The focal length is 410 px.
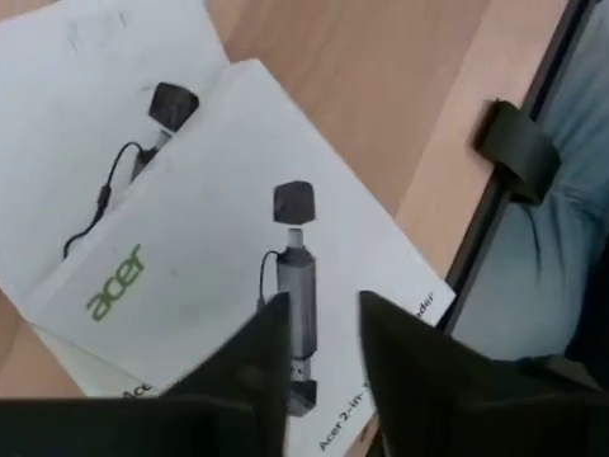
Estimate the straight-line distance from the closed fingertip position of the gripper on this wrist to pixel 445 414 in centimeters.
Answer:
5.2

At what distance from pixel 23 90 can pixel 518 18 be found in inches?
8.15

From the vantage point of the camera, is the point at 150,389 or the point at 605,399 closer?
the point at 605,399

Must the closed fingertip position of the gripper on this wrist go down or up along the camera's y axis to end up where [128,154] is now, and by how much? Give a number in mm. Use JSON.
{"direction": "up", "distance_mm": 44}

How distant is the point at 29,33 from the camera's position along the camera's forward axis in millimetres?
109

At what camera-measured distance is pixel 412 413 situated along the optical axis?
73 millimetres

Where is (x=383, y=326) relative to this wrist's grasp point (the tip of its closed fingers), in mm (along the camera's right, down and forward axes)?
(12, 0, -25)

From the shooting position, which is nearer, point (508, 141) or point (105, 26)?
point (105, 26)

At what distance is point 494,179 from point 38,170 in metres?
0.196

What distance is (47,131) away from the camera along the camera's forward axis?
115 mm

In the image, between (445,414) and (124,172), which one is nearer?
(445,414)

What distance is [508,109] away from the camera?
0.197 meters

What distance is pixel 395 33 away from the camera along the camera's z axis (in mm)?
166

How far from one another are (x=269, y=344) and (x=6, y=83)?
10.3cm

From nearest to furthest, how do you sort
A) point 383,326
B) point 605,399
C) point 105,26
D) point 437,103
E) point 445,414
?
point 605,399 < point 445,414 < point 383,326 < point 105,26 < point 437,103

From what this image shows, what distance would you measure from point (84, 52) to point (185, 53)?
0.030m

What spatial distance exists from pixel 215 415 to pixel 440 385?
0.039 m

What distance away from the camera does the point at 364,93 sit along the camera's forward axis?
16.5 cm

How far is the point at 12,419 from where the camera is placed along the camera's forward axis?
0.034 meters

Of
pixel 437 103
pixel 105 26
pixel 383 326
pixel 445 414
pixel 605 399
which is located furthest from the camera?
pixel 437 103

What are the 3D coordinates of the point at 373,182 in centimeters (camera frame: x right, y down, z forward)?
(2.9, -1.9, 17.4)

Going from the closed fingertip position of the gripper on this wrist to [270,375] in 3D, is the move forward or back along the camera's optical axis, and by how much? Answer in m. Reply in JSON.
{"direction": "back", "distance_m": 0.043}

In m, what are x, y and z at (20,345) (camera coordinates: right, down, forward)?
(-0.088, 0.036, 0.122)

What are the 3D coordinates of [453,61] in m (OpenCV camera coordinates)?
(0.065, -0.073, 0.183)

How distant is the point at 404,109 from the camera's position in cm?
17.5

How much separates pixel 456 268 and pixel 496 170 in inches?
2.07

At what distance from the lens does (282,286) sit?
0.122 meters
